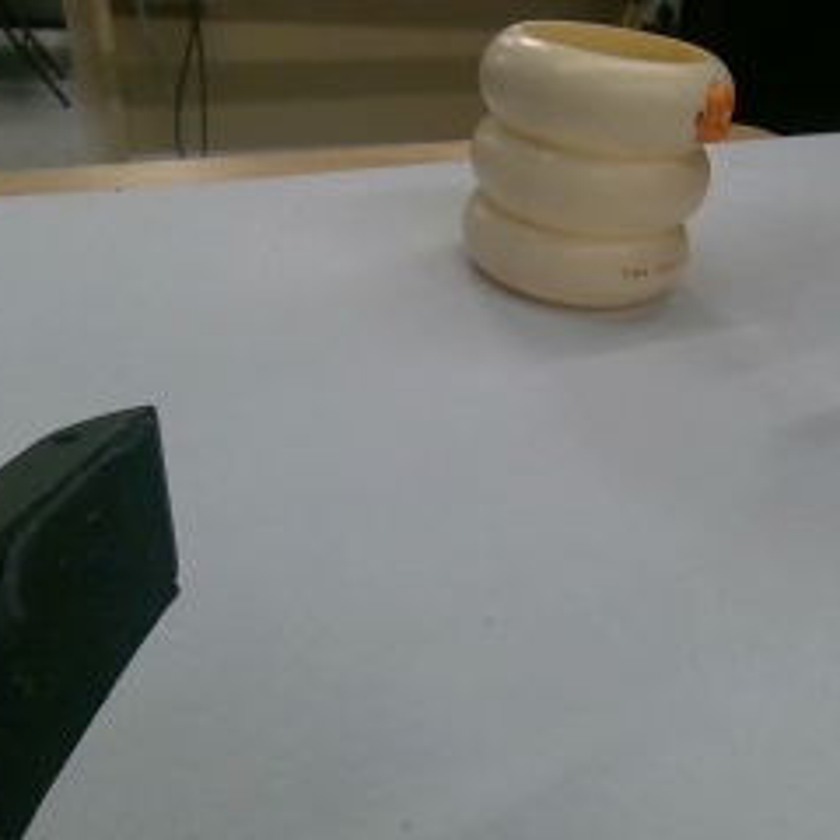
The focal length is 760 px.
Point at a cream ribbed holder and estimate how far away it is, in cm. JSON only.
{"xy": [607, 96], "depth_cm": 27.4}
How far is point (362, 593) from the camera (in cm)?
19.0
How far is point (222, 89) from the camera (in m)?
1.428
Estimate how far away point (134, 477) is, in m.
0.081
